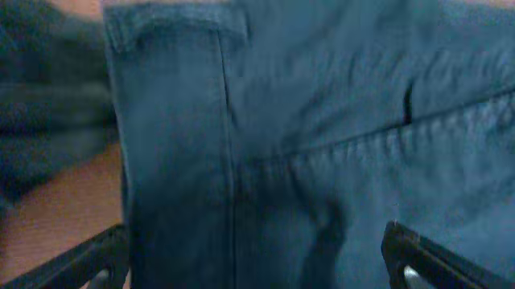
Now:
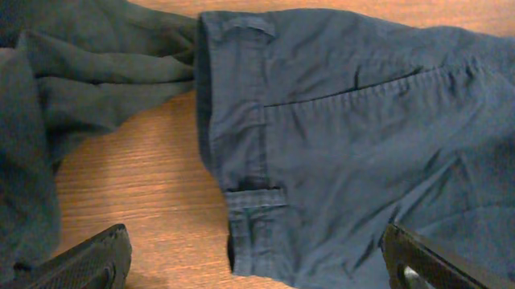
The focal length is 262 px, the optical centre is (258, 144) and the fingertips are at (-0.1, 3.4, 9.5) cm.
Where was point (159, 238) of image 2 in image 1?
out of view
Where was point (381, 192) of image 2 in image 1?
out of view
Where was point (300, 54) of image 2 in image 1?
[299, 66]
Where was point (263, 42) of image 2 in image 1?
[224, 49]
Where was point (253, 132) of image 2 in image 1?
[214, 215]
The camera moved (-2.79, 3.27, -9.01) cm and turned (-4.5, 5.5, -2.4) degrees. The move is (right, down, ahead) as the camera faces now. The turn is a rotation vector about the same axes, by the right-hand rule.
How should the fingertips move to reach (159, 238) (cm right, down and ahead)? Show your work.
In image 1: out of view, so can't triangulate
Estimated depth ≈ 21.9 cm
Right of the camera = (x - centre x) * depth / focal length = (159 - 258) * 21.9 / 262 = -8.3 cm
Down from the camera = (y - centre y) * depth / focal length = (238 - 144) * 21.9 / 262 = 7.9 cm
From the fingertips = (right, down, depth) - fingertips = (-8.3, 7.9, 21.9) - (-0.1, 3.4, 9.5) = (-8.2, 4.5, 12.4) cm
Between the fingers? no
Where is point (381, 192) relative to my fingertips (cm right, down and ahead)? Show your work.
In image 1: out of view, so can't triangulate
Estimated depth ≈ 21.8 cm
Right of the camera = (x - centre x) * depth / focal length = (381 - 258) * 21.8 / 262 = 10.2 cm
Down from the camera = (y - centre y) * depth / focal length = (192 - 144) * 21.8 / 262 = 4.0 cm
From the fingertips = (right, down, depth) - fingertips = (10.2, 4.0, 21.8) - (-0.1, 3.4, 9.5) = (10.3, 0.6, 12.3) cm
Between the fingers? no
